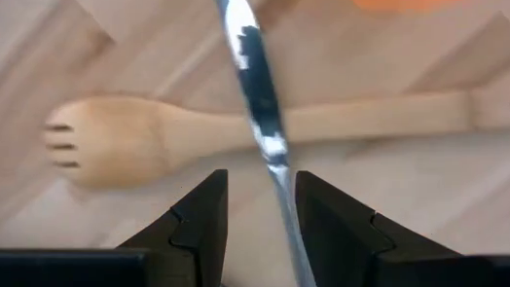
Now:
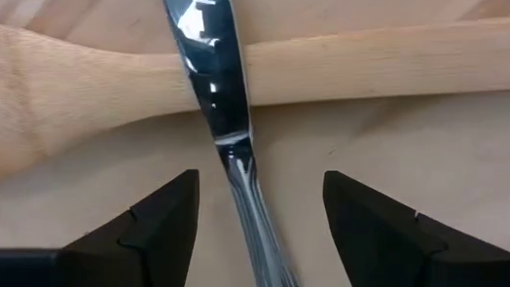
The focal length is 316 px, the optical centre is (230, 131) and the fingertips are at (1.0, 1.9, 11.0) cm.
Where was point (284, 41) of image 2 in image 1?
[305, 106]
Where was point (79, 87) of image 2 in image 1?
[189, 133]
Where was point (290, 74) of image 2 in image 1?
[307, 127]
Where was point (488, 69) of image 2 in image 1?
[417, 125]
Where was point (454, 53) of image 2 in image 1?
[396, 116]
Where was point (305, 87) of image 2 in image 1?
[316, 133]
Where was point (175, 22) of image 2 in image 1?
[245, 100]
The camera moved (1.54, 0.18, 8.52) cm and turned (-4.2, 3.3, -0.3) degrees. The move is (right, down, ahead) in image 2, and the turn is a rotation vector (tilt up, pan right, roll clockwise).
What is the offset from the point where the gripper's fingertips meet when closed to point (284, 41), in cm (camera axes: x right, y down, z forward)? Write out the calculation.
Match in image 1: (305, 106)
Lens distortion: small
Corrected for the turn = (305, 106) rotated by (4.2, -3.3, 0.3) degrees = (287, 83)
Shift in y = 83 - 41 = 42 px
Pixels from centre = 83 - 131 = -48 px
Depth = (focal length * move down - pixels from centre * move ahead) / shift = (316 * 0.18 - (-48) * 8.52) / 42 = (56.88 - (-408.96)) / 42 = 465.84 / 42 = 11.1 cm
Right of the camera = (x - centre x) * depth / focal length = (284 - 230) * 11.1 / 316 = 1.9 cm
Down from the camera = (y - centre y) * depth / focal length = (41 - 131) * 11.1 / 316 = -3.2 cm
Offset = (right, down, depth) - fingertips = (1.9, -3.2, 11.1) - (1.0, 1.9, 11.0) = (0.9, -5.1, 0.1) cm
Between the fingers? no
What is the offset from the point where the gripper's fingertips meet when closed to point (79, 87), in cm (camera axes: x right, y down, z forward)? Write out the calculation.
Match in image 1: (189, 133)
Lens distortion: small
Corrected for the turn = (189, 133) rotated by (4.2, -3.3, 0.3) degrees = (170, 109)
Shift in x = 170 - 79 = 91 px
Pixels from centre = 170 - 230 = -60 px
Depth = (focal length * move right - pixels from centre * move ahead) / shift = (316 * 1.54 - (-60) * 8.52) / 91 = (486.64 - (-511.2)) / 91 = 997.84 / 91 = 11.0 cm
Right of the camera = (x - centre x) * depth / focal length = (79 - 230) * 11.0 / 316 = -5.3 cm
Down from the camera = (y - centre y) * depth / focal length = (87 - 131) * 11.0 / 316 = -1.5 cm
Offset = (right, down, depth) - fingertips = (-5.3, -1.5, 11.0) - (1.0, 1.9, 11.0) = (-6.3, -3.4, 0.0) cm
Between the fingers? no
